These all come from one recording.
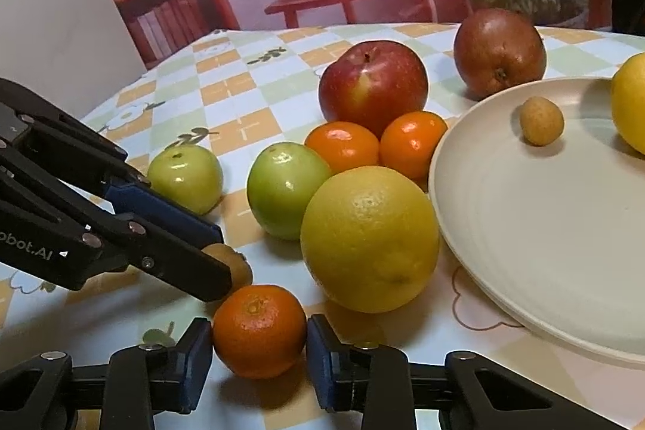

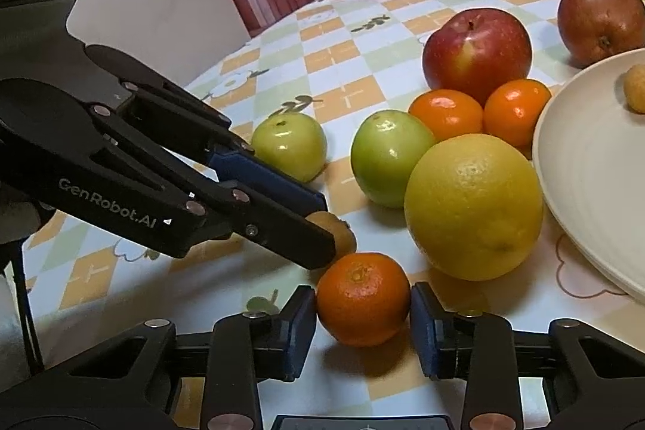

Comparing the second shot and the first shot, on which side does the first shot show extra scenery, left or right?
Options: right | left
right
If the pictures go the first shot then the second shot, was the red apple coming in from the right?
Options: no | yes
no
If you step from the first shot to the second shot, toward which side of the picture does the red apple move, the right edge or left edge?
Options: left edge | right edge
right edge
